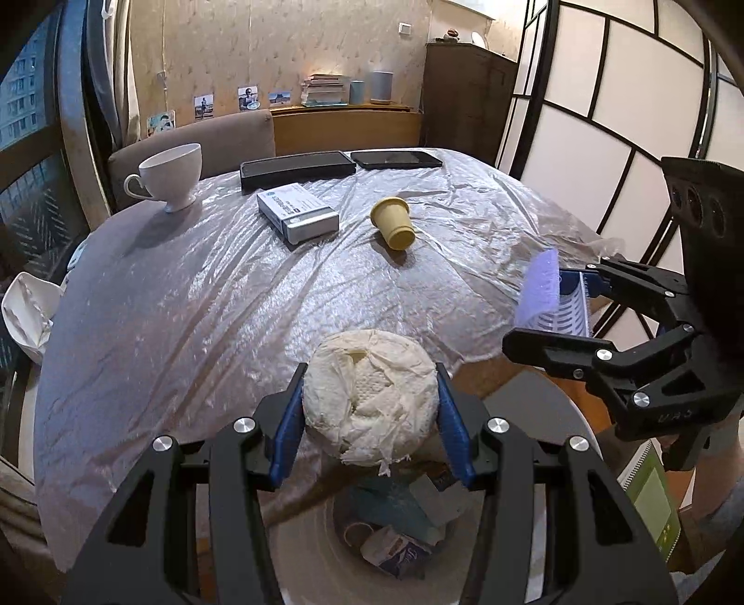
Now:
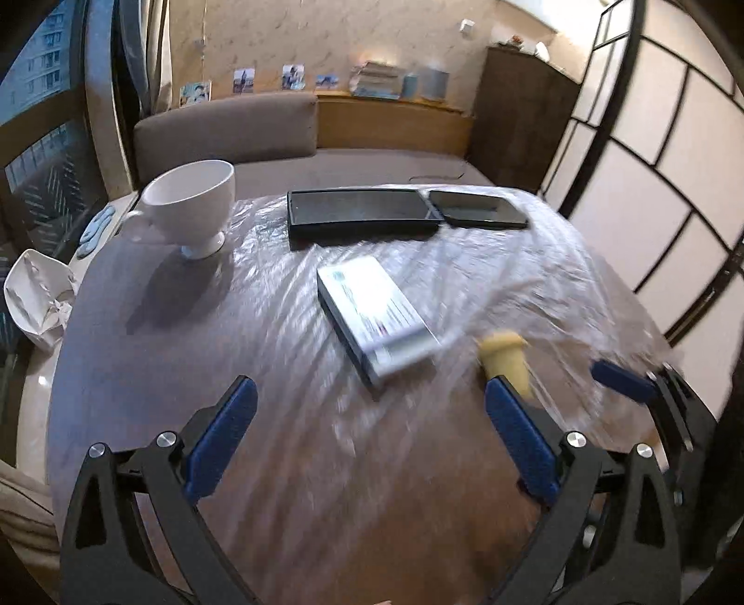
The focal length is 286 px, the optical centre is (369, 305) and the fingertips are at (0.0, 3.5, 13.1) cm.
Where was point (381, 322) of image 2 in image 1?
[296, 208]
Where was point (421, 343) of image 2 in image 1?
[324, 214]
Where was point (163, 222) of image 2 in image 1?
[152, 181]
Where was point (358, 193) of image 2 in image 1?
[293, 157]
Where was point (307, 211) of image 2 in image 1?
[253, 170]
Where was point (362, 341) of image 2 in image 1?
[281, 217]
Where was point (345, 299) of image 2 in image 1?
[274, 202]
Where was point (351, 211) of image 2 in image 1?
[286, 166]
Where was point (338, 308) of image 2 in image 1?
[268, 206]
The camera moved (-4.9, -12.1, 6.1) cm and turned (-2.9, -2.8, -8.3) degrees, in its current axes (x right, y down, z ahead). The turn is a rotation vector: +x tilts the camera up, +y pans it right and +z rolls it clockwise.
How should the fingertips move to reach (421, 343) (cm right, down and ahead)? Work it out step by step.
In image 1: (324, 214)
Lens distortion: small
With the camera's turn undone = (324, 214) rotated by (2.9, 2.8, 8.3) degrees = (352, 194)
Shift in y = 194 − 343 = -149 px
Pixels from centre = 194 − 305 = -111 px
Depth = (focal length × move down − pixels from centre × move ahead) / shift = (286 × (-12.1) − (-111) × 6.1) / (-149) = (-3460.6 − (-677.1)) / (-149) = -2783.5 / (-149) = 18.7 cm
Right of the camera = (x − centre x) × depth / focal length = (421 − 369) × 18.7 / 286 = 3.4 cm
Down from the camera = (y − centre y) × depth / focal length = (343 − 305) × 18.7 / 286 = 2.5 cm
From the fingertips = (right, down, depth) − fingertips = (3.4, 2.5, 18.7) − (0.0, 3.5, 13.1) = (3.4, -1.0, 5.6) cm
Between the fingers? no
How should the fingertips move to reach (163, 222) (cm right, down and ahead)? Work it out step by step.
In image 1: (152, 181)
Lens distortion: too large to triangulate
Depth ≈ 17.3 cm
Right of the camera ≈ -16.0 cm
Down from the camera ≈ -6.4 cm
From the fingertips = (right, down, depth) − fingertips = (-16.0, -6.4, 17.3) − (0.0, 3.5, 13.1) = (-16.0, -9.9, 4.2) cm
Between the fingers? no
